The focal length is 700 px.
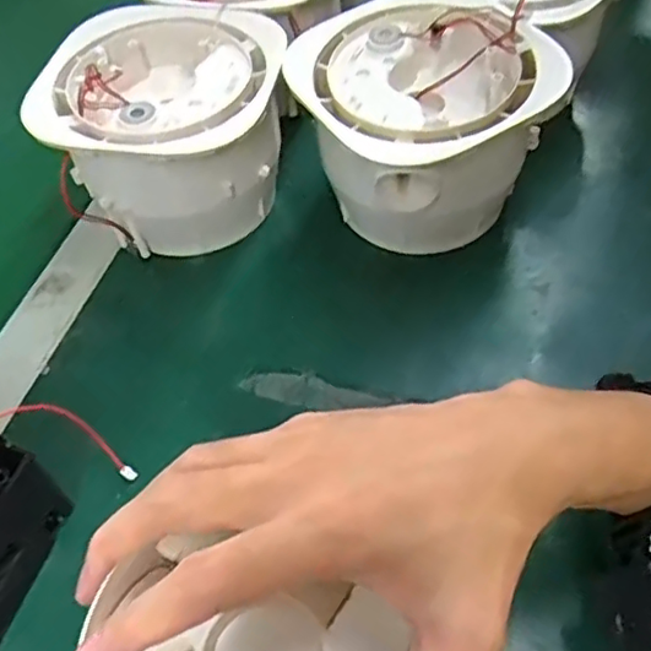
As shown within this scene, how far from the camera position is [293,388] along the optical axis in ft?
1.265

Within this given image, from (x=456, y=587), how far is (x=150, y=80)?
14.93 inches

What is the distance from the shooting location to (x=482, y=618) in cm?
20.4

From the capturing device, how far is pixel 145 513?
229 millimetres

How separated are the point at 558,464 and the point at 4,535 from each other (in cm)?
23.5

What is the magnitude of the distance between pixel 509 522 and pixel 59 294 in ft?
1.081

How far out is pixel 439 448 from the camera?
0.231 m

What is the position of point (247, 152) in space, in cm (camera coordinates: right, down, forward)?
(-4.5, -10.0, 40.5)

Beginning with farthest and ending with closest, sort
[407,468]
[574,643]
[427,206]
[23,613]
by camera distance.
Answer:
[427,206], [23,613], [574,643], [407,468]

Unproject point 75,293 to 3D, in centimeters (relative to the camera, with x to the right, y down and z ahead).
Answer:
(-15.7, -2.0, 44.4)

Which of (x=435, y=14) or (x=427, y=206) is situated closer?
(x=427, y=206)

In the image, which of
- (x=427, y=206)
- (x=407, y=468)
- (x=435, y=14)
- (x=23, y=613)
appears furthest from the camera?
(x=435, y=14)

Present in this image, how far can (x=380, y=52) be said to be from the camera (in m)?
0.417

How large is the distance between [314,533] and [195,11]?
14.99 inches

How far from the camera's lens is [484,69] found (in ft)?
1.381

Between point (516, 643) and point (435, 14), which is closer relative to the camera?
point (516, 643)

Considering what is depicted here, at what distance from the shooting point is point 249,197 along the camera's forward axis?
1.442 feet

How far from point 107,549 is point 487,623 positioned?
0.122 m

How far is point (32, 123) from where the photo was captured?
392mm

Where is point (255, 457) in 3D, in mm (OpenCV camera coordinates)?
(-23, 44, 237)

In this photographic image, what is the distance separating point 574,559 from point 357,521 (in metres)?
0.143

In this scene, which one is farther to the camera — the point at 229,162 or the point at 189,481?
the point at 229,162

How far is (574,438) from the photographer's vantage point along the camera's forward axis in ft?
0.796
